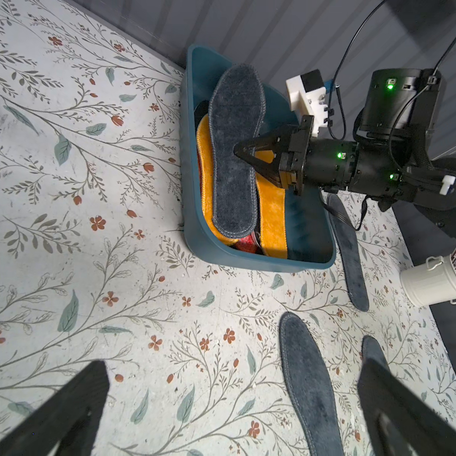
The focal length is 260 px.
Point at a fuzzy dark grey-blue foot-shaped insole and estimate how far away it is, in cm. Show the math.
Pixel: (238, 97)
Edge pixels: (236, 65), (236, 238)
Apparent size = 238 - 65 = 173 px
Physical size ≈ 24.4 cm
Depth = focal length × physical size / apparent size = 260 × 24.4 / 173 = 36.7 cm
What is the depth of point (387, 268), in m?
0.63
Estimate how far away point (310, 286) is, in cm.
43.6
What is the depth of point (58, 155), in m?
0.28
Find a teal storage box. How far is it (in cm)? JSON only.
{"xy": [312, 252], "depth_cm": 41.6}
